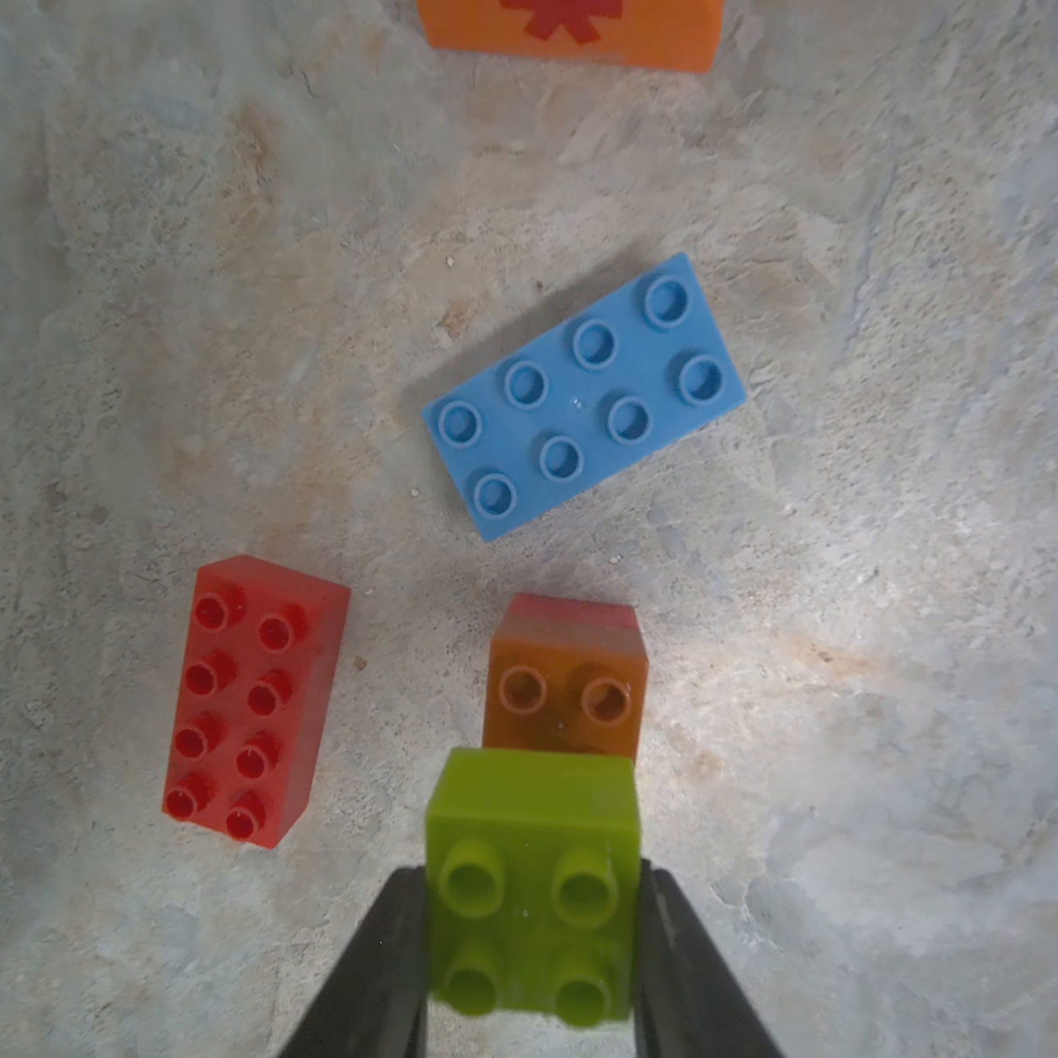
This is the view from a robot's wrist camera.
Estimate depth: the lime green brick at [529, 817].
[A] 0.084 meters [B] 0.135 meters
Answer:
A
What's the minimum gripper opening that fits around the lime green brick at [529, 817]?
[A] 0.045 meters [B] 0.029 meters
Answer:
B
